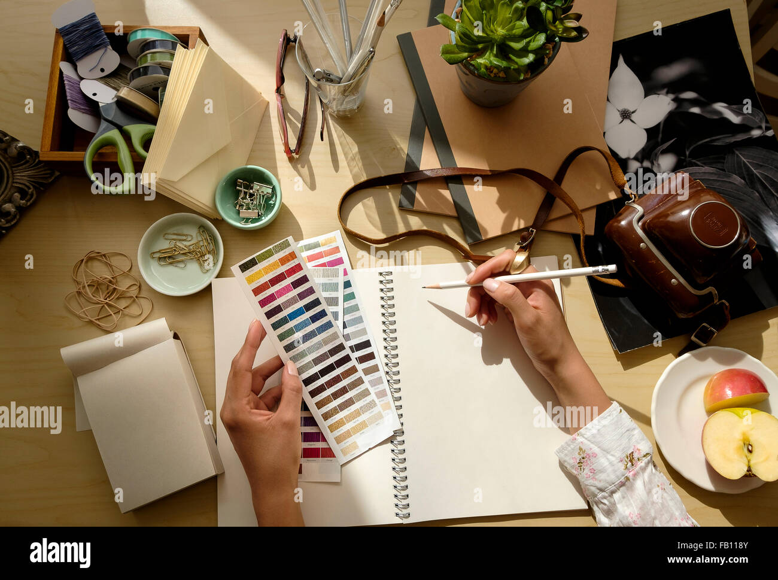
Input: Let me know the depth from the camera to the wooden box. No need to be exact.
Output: 549 mm
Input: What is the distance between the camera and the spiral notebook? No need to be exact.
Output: 574 mm
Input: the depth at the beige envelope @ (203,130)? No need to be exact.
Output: 526 mm
